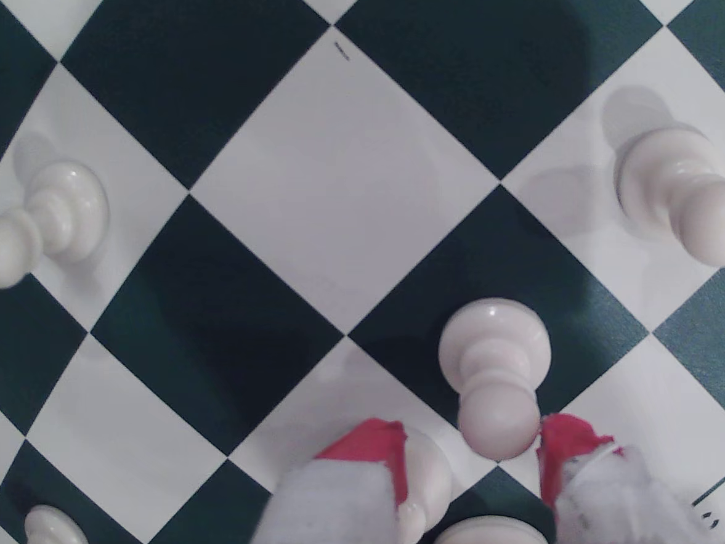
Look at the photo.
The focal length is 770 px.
(1) In terms of distance from the camera, by what margin does point 54,331 exceed point 533,92 in centimeters? Reply in plain English.
Solution: That's about 2.6 centimeters.
(2) In terms of distance from the camera, by what margin does point 12,294 exceed point 384,66 in centimeters? Reply in plain English.
Solution: That's about 2.3 centimeters.
(3) How far back from the lens is point 629,174 in centimeters? Reply in plain English.
Solution: It's about 11.0 centimeters away.
